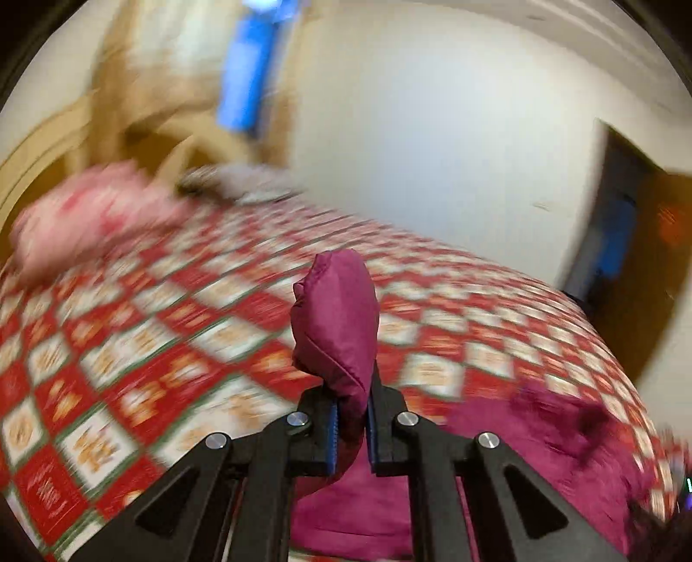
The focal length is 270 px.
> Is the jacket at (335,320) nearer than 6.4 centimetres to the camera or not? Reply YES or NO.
NO.
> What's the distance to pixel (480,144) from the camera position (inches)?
57.1 inches.
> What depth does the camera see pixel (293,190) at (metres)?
1.261 metres.
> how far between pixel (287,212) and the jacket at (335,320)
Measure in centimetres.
105.4 centimetres.
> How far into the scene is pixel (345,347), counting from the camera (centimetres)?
8.2 centimetres.
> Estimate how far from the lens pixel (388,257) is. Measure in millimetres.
781 millimetres.
